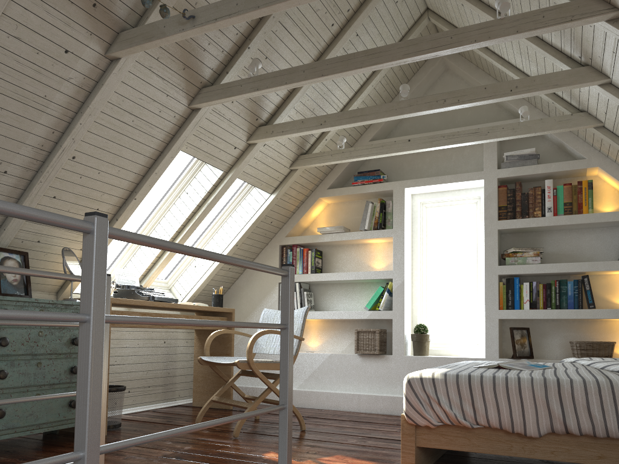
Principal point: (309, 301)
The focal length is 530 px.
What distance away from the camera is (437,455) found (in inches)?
102

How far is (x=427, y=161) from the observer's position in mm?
4353

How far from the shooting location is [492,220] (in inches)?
154

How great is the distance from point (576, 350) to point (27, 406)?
11.0ft

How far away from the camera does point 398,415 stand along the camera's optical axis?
4037 mm

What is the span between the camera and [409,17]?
366cm

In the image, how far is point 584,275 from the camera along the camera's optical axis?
3794 mm

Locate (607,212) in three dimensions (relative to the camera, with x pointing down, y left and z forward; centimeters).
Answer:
(-60, -201, 358)

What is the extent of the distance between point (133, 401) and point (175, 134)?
2.04 metres

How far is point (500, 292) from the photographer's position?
3.88m

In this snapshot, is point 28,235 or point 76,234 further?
point 76,234

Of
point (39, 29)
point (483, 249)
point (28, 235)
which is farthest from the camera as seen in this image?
point (483, 249)

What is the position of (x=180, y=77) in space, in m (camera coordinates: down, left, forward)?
(-1.18, 0.68, 2.82)

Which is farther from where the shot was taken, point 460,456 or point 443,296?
point 443,296

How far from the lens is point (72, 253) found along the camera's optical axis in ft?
10.1

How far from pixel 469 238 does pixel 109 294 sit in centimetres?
311

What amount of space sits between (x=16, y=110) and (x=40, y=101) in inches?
4.3

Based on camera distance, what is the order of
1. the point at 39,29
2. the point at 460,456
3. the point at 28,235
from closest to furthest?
1. the point at 39,29
2. the point at 460,456
3. the point at 28,235

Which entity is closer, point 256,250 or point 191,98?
point 191,98

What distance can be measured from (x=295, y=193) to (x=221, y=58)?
1610mm

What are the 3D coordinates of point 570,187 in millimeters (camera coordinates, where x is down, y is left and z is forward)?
(-794, -1823, 3716)

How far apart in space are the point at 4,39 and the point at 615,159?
11.6 ft

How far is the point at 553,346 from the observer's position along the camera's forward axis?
385 centimetres
